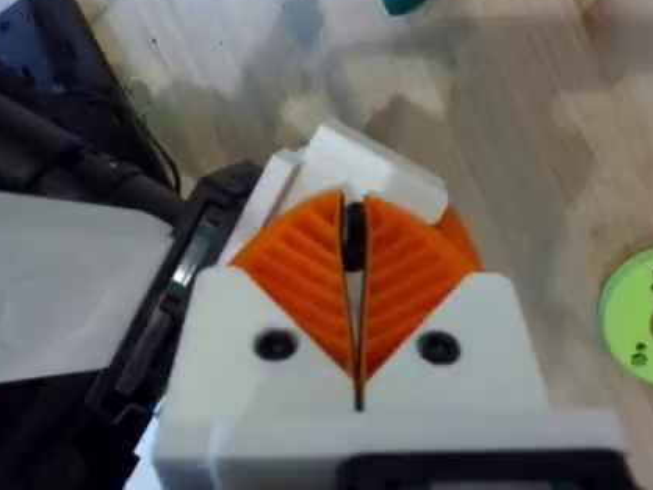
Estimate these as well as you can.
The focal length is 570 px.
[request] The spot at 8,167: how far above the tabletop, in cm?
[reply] Approximately 19.5cm.
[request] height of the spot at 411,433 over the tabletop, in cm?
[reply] Approximately 30.0cm.
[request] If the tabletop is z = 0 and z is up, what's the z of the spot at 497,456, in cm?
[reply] Approximately 30.1cm.
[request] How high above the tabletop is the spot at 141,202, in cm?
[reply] Approximately 17.9cm.
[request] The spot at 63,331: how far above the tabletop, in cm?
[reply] Approximately 22.5cm.
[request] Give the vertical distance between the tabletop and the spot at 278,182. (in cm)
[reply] Approximately 18.9cm.
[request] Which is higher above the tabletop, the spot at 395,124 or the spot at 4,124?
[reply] The spot at 4,124.
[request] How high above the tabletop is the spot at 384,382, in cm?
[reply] Approximately 28.8cm.
